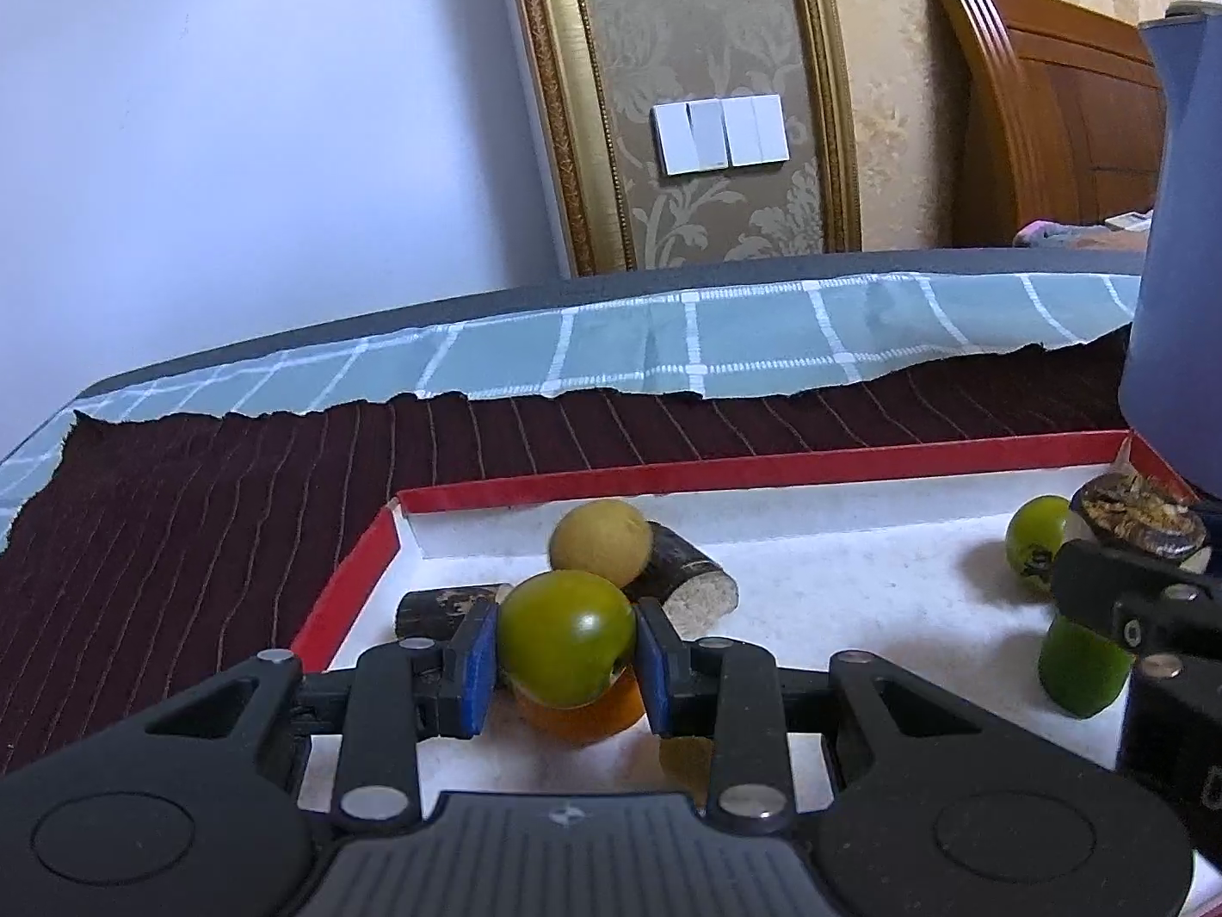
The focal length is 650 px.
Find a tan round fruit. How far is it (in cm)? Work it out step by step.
Position in the image: (601, 542)
Edge pixels: (556, 525), (651, 553)
Span in the image = sqrt((651 - 556)^2 + (553 - 525)^2) = 99 px
Real span: about 2.9 cm
Distance from the camera = focal length * real span / span in the image = 650 * 2.9 / 99 = 19.0 cm
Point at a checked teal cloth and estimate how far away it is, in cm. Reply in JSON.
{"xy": [658, 350], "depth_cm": 40.9}
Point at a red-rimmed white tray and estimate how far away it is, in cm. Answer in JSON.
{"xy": [743, 470], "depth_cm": 23.1}
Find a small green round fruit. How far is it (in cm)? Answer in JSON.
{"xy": [566, 635], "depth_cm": 13.4}
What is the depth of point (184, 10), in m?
0.59
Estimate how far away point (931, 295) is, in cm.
40.3
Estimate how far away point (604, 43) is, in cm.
64.4
